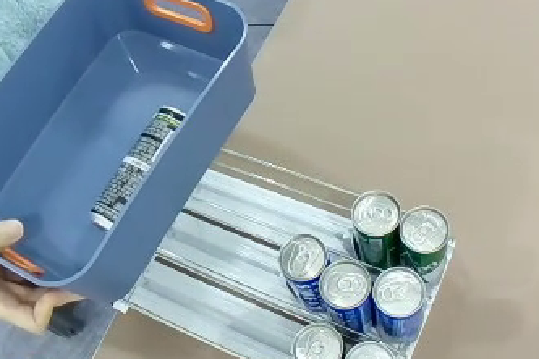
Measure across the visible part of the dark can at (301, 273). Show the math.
True span ≈ 4.1 cm
Endpoints: (282, 273), (322, 273)
Span in the image = 322 − 282 = 40 px
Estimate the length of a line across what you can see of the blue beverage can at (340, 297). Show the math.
True span ≈ 4.6 cm
Endpoints: (323, 299), (369, 296)
Span in the image = √((369 − 323)² + (299 − 296)²) = 46 px
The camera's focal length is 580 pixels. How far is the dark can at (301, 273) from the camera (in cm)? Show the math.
Depth = focal length × true span ÷ span in the image = 580 × 4.1 ÷ 40 = 59.5 cm
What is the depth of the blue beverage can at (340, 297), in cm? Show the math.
Depth = focal length × true span ÷ span in the image = 580 × 4.6 ÷ 46 = 58.0 cm
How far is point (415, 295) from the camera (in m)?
0.55
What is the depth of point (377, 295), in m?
0.56
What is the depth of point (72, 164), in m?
0.55
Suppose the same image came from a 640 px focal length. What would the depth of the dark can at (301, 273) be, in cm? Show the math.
Depth = focal length × true span ÷ span in the image = 640 × 4.1 ÷ 40 = 65.6 cm
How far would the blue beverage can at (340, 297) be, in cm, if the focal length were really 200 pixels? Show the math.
Depth = focal length × true span ÷ span in the image = 200 × 4.6 ÷ 46 = 20.0 cm
